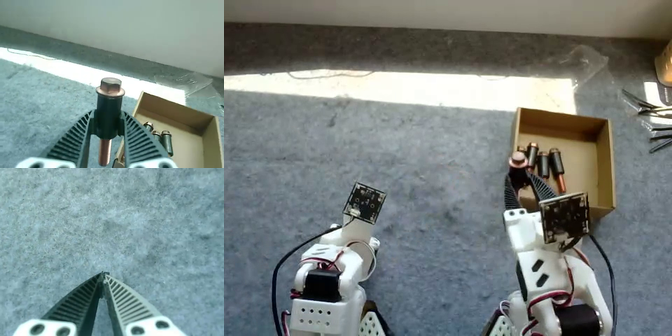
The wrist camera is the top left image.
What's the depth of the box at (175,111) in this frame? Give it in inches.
12.8 inches
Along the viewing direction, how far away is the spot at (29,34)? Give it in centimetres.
54.7 centimetres
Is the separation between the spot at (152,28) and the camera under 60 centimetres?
yes
